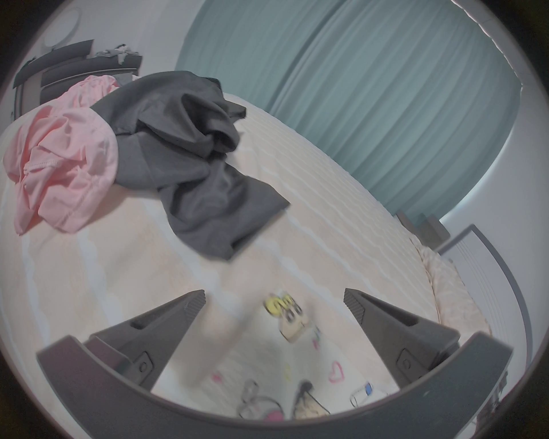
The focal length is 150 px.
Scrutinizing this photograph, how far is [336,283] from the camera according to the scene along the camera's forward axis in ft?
0.60

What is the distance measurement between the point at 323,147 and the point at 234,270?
1212mm

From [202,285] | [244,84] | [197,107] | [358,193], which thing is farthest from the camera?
[244,84]

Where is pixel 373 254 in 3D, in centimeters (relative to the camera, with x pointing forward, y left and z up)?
(29.2, -22.4, -7.8)

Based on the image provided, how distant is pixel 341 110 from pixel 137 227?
1.29 meters

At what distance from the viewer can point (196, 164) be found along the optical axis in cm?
15.7

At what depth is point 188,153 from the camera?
15.5 cm

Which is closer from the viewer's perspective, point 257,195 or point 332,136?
point 257,195

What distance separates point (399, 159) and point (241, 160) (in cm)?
123.4

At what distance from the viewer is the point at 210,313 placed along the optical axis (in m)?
0.10

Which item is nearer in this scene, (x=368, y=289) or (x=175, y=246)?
(x=175, y=246)

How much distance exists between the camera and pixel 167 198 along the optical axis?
128 millimetres

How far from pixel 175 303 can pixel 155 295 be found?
42mm

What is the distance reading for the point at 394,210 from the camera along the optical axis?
1096 mm

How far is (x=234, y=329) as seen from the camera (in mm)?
96

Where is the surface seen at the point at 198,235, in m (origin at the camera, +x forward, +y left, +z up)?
(0.118, 0.064, -0.013)

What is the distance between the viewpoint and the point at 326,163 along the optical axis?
63.1cm

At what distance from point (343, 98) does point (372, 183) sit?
0.69 metres

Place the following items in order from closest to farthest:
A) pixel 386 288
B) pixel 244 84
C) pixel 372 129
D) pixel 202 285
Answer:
pixel 202 285, pixel 386 288, pixel 372 129, pixel 244 84

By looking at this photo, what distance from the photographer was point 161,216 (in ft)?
0.41

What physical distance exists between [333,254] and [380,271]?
15.1 centimetres

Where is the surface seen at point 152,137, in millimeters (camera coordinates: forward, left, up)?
(130, 145, 98)

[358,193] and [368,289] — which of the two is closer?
[368,289]
